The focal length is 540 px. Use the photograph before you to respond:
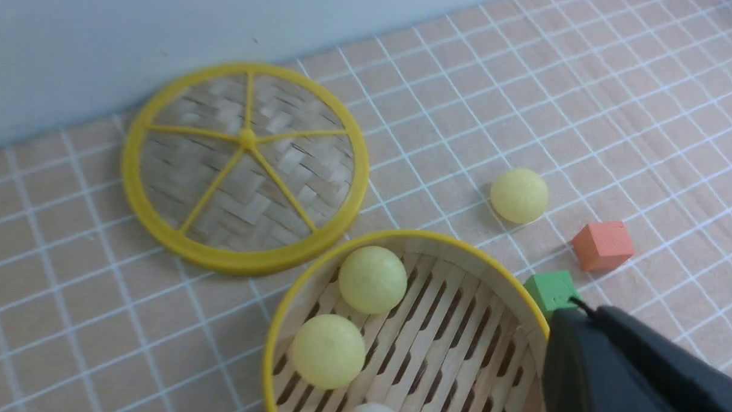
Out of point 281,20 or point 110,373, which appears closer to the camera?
point 110,373

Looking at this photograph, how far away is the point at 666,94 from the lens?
635mm

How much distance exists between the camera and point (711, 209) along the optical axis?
1.860 ft

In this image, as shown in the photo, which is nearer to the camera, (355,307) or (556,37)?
(355,307)

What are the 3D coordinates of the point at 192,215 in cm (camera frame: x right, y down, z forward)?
(-14.6, 0.8, 46.0)

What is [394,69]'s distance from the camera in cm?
60.0

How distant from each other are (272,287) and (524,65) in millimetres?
385

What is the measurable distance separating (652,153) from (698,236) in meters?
0.101

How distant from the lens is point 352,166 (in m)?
0.511

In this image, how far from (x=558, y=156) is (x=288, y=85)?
0.290 m

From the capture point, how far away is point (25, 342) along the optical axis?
0.424 metres

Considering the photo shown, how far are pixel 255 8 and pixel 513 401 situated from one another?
0.413 m

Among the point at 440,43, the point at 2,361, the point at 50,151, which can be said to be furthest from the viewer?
the point at 440,43

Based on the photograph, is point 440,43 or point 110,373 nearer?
point 110,373

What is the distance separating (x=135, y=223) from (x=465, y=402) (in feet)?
1.035

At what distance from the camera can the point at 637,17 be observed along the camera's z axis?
2.275ft

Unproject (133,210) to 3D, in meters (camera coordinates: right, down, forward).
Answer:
(-0.204, 0.004, 0.482)

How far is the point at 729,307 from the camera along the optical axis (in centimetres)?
51.6

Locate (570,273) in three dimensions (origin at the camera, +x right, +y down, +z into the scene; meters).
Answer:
(0.192, 0.064, 0.508)

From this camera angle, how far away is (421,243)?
17.37 inches

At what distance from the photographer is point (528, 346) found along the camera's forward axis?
42.9 centimetres

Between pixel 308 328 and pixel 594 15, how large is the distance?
1.793 ft

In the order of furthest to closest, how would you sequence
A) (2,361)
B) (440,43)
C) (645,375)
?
1. (440,43)
2. (2,361)
3. (645,375)
